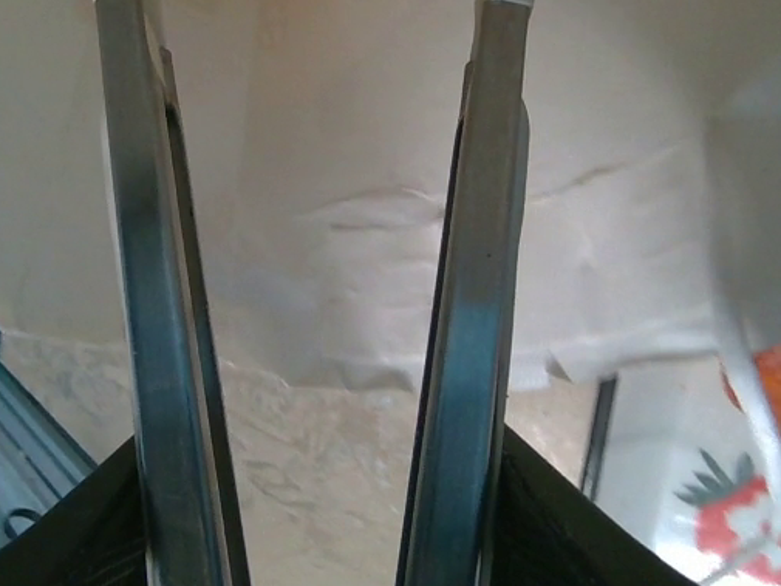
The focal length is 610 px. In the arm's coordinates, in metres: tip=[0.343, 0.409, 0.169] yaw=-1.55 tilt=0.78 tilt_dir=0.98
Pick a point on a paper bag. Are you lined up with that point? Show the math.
Paper bag: at (330, 195)
Going straight down, the gripper lands at: (323, 444)
Gap right in the image ≈ -0.119 m
Gap up in the image ≈ 0.039 m
Image right, in the arm's axes = (cos(yaw), sin(yaw)) = (cos(-1.55), sin(-1.55)) = (0.021, -1.000)
Image up, in the arm's axes = (-sin(yaw), cos(yaw)) = (1.000, 0.021)
Move = gap right × image right + gap up × image up = -0.119 × (0.021, -1.000) + 0.039 × (1.000, 0.021) = (0.037, 0.120) m
New position = tip + move = (0.343, 0.409) + (0.037, 0.120) = (0.380, 0.529) m
Distance to move = √(0.037² + 0.120²) = 0.126 m
Lined up (within 0.02 m)? 0.126 ≥ 0.02, so no
